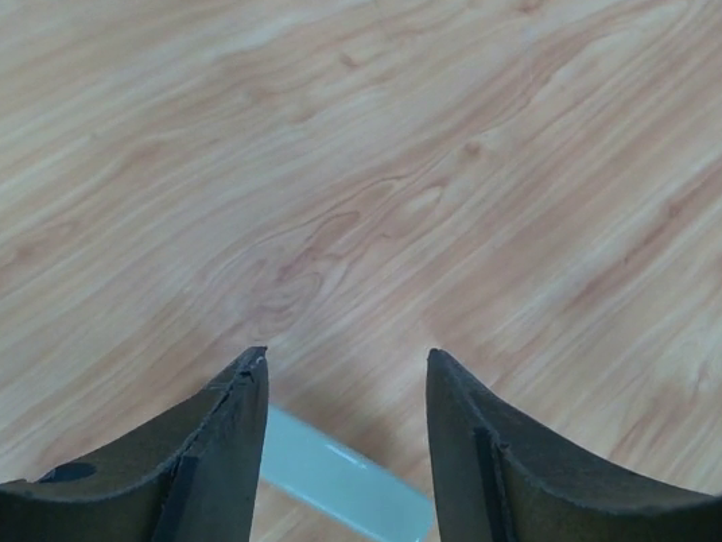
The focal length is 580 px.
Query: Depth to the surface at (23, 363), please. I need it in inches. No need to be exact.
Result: approx. 9 in
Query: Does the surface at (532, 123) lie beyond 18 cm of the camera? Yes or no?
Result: yes
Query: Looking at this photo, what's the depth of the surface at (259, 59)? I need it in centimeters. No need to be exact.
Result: approx. 28 cm
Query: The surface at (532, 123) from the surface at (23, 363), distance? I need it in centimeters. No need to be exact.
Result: approx. 29 cm
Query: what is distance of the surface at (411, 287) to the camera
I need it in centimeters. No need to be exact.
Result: approx. 31 cm
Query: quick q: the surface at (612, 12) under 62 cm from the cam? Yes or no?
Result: yes
